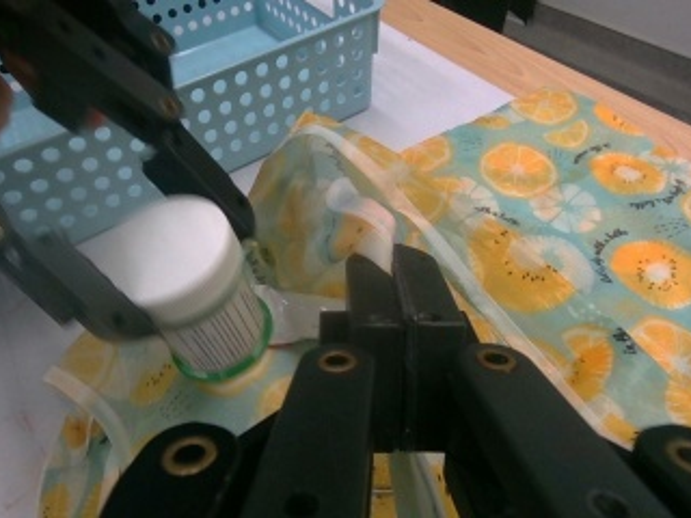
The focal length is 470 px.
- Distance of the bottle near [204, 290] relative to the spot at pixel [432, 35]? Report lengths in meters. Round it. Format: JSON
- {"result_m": 0.45}
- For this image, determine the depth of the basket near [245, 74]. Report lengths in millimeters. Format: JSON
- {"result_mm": 292}
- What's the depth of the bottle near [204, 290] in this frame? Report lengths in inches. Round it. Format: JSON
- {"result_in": 5}
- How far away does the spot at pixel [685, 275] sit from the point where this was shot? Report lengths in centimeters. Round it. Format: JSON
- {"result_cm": 26}
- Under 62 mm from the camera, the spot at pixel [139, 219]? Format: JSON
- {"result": false}
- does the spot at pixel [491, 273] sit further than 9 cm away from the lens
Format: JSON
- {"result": true}
